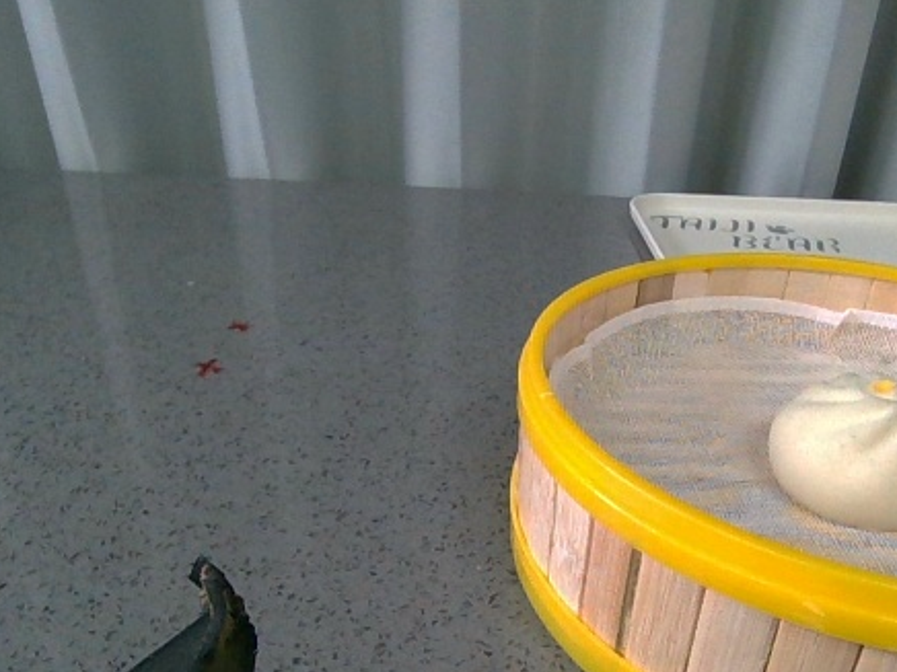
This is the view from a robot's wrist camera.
- pre-approach gripper alignment for the basket at pixel (764, 650): Right by 47 millimetres; down by 66 millimetres
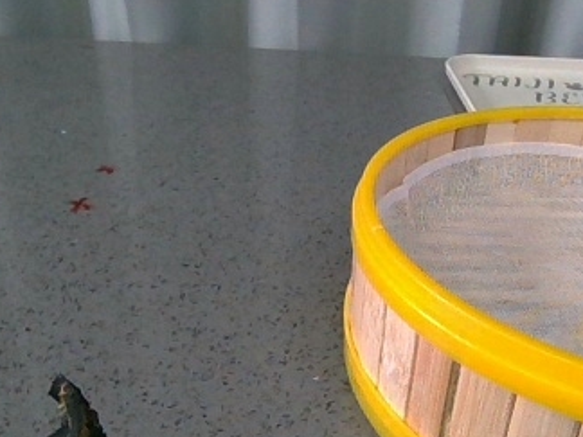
- pre-approach gripper alignment for the steamer basket at pixel (517, 428): Right by 40 millimetres; down by 65 millimetres
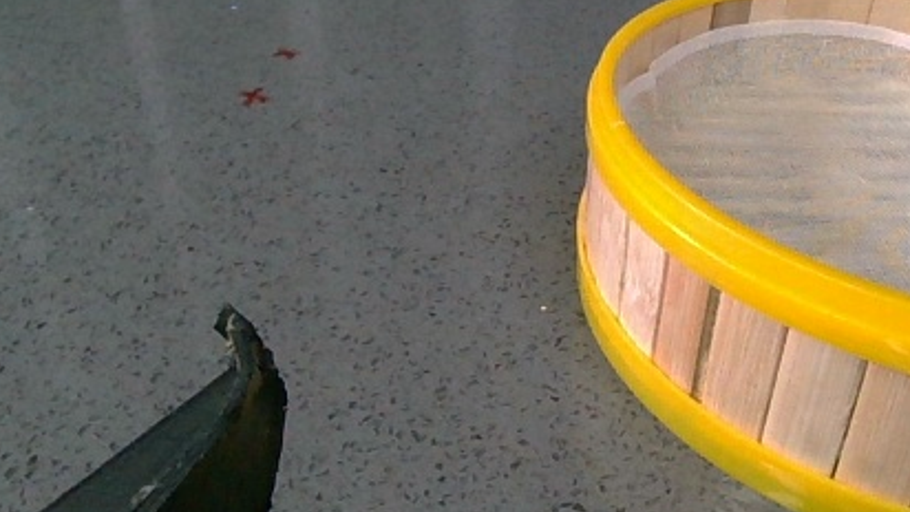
- pre-approach gripper alignment for the steamer basket at pixel (831, 363): Right by 48 millimetres; down by 59 millimetres
